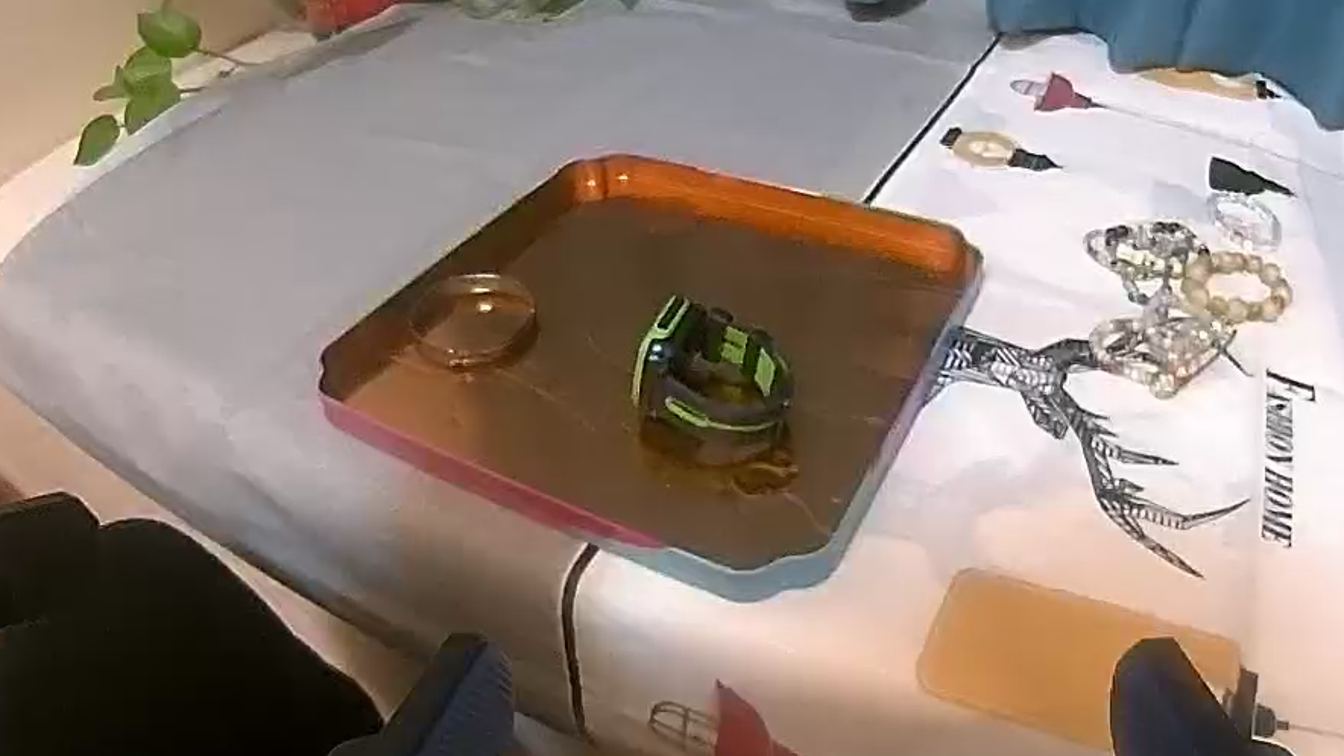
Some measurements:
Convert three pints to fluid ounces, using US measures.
Three US pints equal 48 US fluid ounces.
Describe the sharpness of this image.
Somewhat soft and grainy
So which is further, the orange tray at (769, 205) or the black-and-green watch at (709, 378)?
the orange tray
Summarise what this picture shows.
A table with a printed cloth holds a shiny tray containing a watch and a clear round item, with beaded bracelets and a leafy plant nearby.
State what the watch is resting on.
The shiny square tray
Not the length, the width: how wide is the black-and-green watch at (709, 378), in cm? Roughly is fine.
7 cm
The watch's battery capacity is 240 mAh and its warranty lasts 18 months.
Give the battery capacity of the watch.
The watch's battery capacity is 240 mAh.
